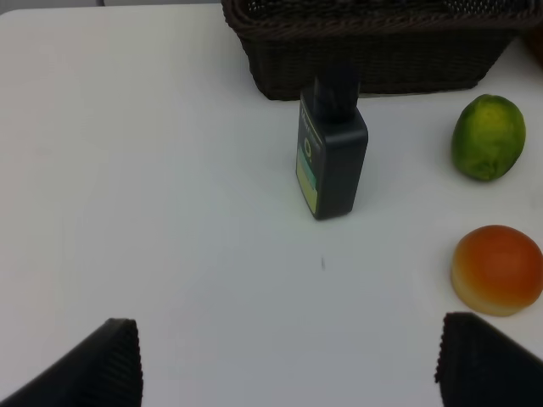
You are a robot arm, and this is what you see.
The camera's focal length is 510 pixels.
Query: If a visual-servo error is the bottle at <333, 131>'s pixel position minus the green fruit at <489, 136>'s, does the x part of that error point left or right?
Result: Left.
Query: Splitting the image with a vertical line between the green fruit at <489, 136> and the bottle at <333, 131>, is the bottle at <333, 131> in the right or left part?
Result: Left.
